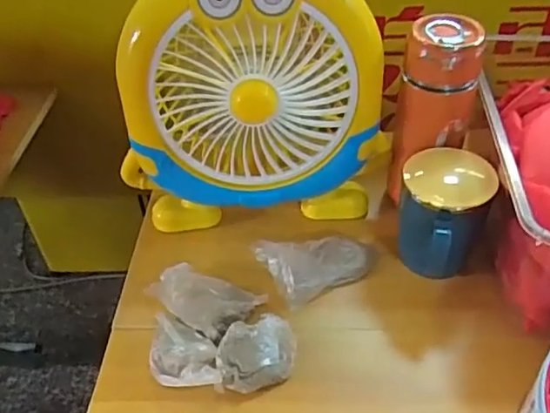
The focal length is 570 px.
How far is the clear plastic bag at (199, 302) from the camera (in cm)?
52.5
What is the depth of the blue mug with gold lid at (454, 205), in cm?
52.5
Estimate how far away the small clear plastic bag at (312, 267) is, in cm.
55.8
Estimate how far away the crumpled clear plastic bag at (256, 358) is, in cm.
48.2
